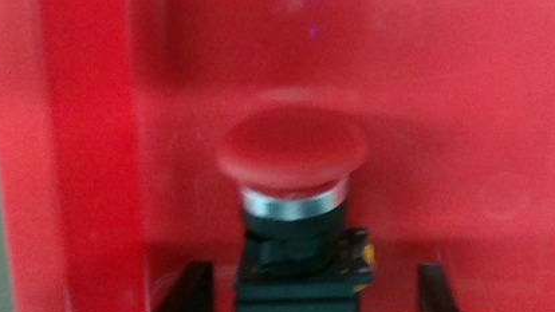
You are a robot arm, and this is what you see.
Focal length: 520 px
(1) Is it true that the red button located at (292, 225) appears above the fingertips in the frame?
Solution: yes
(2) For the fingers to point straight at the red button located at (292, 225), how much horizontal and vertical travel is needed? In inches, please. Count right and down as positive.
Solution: (-0.1, -1.2)
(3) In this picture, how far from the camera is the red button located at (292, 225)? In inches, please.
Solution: 5.1
